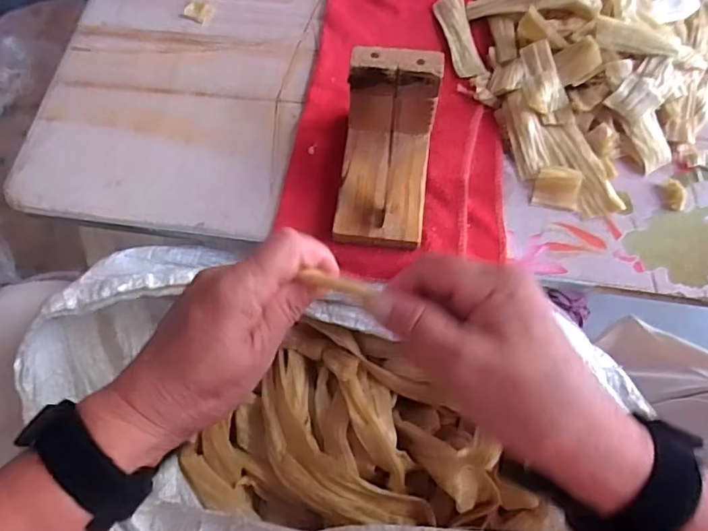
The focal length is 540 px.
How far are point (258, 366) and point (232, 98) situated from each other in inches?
9.72

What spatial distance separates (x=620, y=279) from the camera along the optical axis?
0.371m

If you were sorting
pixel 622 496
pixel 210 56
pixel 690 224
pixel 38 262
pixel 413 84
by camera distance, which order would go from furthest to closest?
pixel 38 262 > pixel 210 56 > pixel 690 224 > pixel 413 84 > pixel 622 496

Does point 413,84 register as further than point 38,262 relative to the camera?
No

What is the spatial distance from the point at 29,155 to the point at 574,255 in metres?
0.415

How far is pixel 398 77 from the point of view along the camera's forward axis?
342mm

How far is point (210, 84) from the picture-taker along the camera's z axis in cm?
43.7

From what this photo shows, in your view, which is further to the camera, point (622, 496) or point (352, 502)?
point (352, 502)

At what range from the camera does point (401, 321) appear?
0.248 metres

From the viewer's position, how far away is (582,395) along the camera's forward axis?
21.8cm

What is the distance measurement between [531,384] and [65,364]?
0.298m

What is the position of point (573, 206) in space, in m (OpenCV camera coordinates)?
(0.159, -0.043, 0.391)

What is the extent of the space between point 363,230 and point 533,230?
12.4cm

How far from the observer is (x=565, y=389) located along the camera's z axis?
21.6cm

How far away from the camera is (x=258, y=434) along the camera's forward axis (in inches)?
16.59

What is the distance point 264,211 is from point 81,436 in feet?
0.649

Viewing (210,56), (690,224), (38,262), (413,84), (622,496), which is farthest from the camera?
(38,262)

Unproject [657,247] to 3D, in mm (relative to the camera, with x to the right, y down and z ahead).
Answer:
(214, -13, 380)

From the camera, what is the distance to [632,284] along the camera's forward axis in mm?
371

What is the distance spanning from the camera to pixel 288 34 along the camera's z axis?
0.457 meters

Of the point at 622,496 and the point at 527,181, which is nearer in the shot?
the point at 622,496

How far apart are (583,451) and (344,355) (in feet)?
0.745

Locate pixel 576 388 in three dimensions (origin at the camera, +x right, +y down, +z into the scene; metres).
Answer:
(0.090, 0.050, 0.218)
